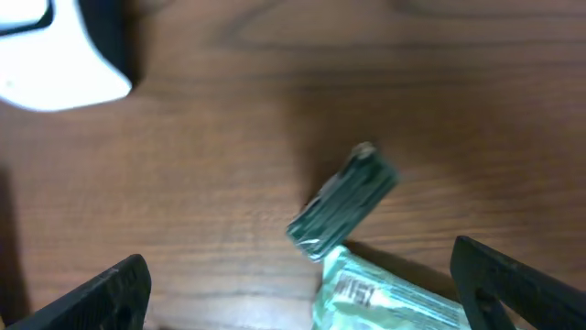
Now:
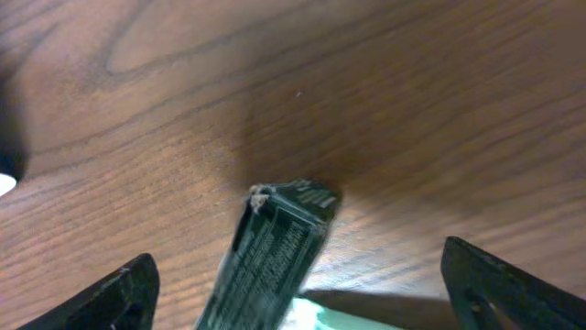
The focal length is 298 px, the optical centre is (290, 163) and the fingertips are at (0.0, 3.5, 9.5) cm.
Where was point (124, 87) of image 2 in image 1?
[240, 55]
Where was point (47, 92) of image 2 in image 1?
[175, 38]
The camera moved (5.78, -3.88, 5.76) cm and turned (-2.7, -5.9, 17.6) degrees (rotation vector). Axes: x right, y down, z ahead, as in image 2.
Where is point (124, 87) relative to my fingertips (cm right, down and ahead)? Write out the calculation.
Same point in image 1: (240, 55)
Lens distortion: small
Without the rotation = (240, 55) rotated by (2.7, 5.9, -17.6) degrees = (238, 57)
Disparity in x = 238 - 124 = 114 px
Pixels from centre = 238 - 290 = -52 px
Depth = (focal length × move right - pixels from centre × move ahead) / disparity = (298 × 5.78 - (-52) × 5.76) / 114 = (1722.44 - (-299.52)) / 114 = 2021.96 / 114 = 17.7 cm
Right of the camera ≈ -10.0 cm
Down from the camera ≈ -4.6 cm
Offset = (right, down, depth) - fingertips = (-10.0, -4.6, 17.7) - (0.0, 3.5, 9.5) = (-10.0, -8.1, 8.2) cm
Is that point where the fingertips would close? no
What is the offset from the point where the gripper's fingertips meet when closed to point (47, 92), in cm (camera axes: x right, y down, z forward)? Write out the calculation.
Same point in image 1: (175, 38)
Lens distortion: small
Without the rotation = (175, 38) rotated by (2.7, 5.9, -17.6) degrees = (174, 62)
Disparity in x = 174 - 47 = 127 px
Pixels from centre = 174 - 290 = -116 px
Depth = (focal length × move right - pixels from centre × move ahead) / disparity = (298 × 5.78 - (-116) × 5.76) / 127 = (1722.44 - (-668.16)) / 127 = 2390.6 / 127 = 18.8 cm
Right of the camera ≈ -15.5 cm
Down from the camera ≈ -4.6 cm
Offset = (right, down, depth) - fingertips = (-15.5, -4.6, 18.8) - (0.0, 3.5, 9.5) = (-15.5, -8.1, 9.3) cm
Is that point where the fingertips would close? no
